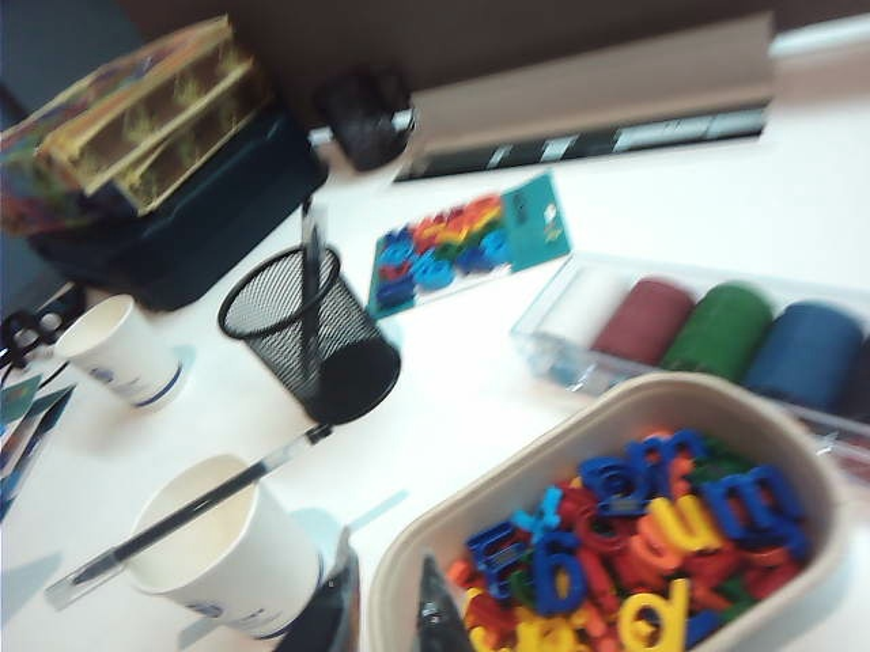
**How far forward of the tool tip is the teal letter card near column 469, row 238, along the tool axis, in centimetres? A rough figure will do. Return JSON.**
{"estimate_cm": 41}

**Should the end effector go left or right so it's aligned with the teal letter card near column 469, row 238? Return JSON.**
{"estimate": "right"}

